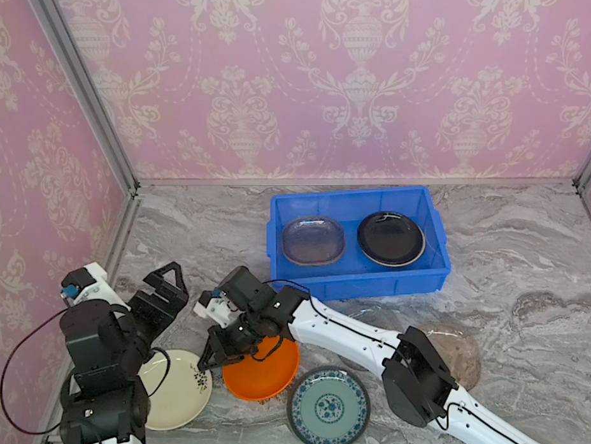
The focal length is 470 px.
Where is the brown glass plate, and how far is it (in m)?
(461, 355), 0.935 m
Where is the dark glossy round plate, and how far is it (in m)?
(390, 240), 1.081 m
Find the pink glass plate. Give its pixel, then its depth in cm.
(315, 240), 109.2 cm
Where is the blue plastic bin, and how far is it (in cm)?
(342, 245), 106.9 cm
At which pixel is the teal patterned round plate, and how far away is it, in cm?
(328, 408), 86.7 cm
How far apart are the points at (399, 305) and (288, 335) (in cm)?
32.1
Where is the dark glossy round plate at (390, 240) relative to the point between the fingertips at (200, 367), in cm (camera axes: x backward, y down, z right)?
-16.8, -24.1, 38.5
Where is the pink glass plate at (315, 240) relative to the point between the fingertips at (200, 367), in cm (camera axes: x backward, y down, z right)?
-17.9, -24.0, 21.5
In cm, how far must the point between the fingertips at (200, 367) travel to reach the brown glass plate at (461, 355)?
50.9
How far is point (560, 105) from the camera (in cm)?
109.0
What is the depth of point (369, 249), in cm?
106.5
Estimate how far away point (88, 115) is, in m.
1.069
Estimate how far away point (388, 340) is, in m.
0.692
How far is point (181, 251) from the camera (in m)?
1.108
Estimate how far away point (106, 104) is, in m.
1.096
